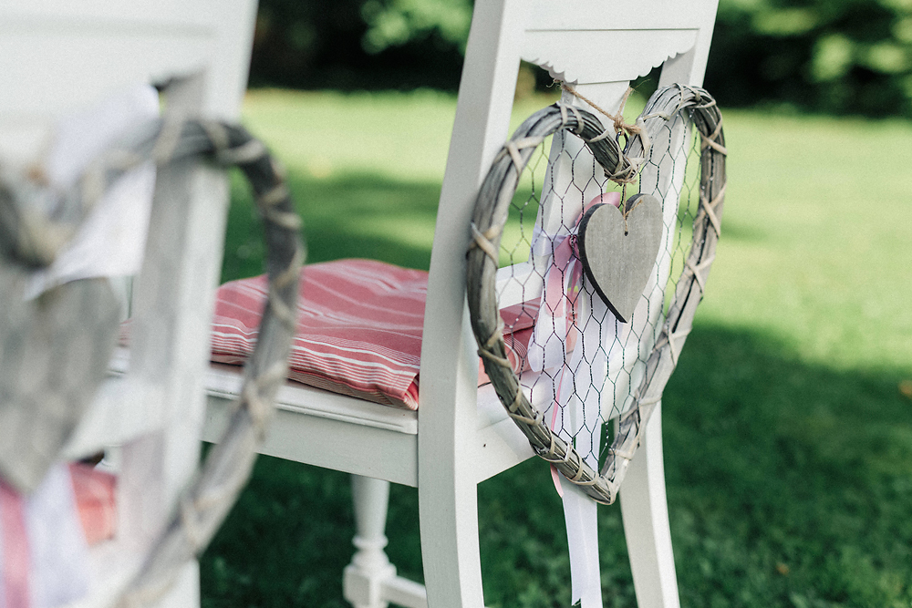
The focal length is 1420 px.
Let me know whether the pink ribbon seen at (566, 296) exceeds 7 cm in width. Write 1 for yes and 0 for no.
0
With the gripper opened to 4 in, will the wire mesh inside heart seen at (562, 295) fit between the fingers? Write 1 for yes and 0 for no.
0
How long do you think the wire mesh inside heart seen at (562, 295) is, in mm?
That's around 355 mm.
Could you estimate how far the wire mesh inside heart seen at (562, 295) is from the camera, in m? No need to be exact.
About 1.26 m from the camera.
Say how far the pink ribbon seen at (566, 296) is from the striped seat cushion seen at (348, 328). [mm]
Best guess: 211 mm.
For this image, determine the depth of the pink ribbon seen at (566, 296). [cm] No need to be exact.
Around 126 cm.
